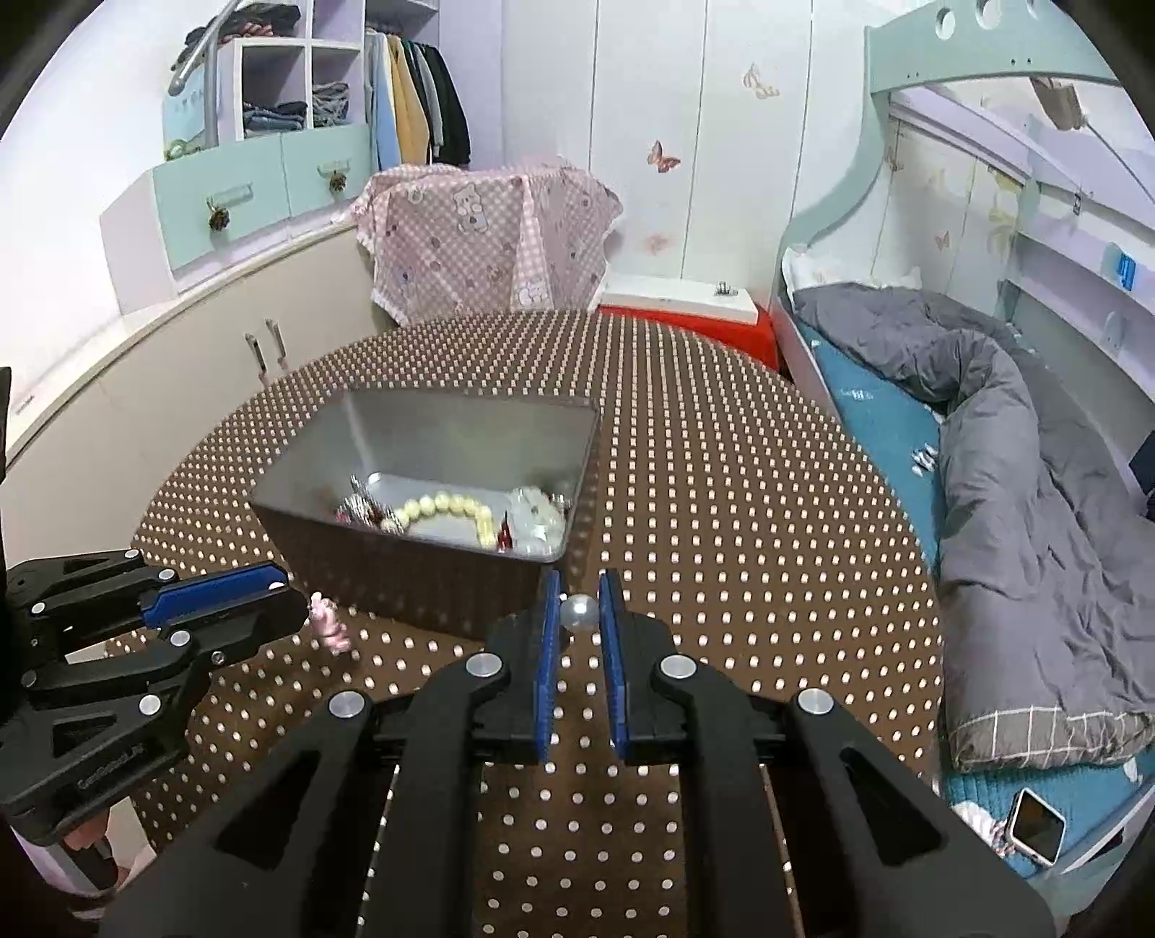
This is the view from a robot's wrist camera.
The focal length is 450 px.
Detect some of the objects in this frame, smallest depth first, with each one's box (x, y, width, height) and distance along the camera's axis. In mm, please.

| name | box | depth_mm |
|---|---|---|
| dark gray storage box | [250, 390, 349, 249] | 238 |
| pink patterned cloth | [352, 162, 270, 163] | 999 |
| hanging clothes | [420, 45, 51, 122] | 1228 |
| white pillow | [783, 245, 139, 58] | 1333 |

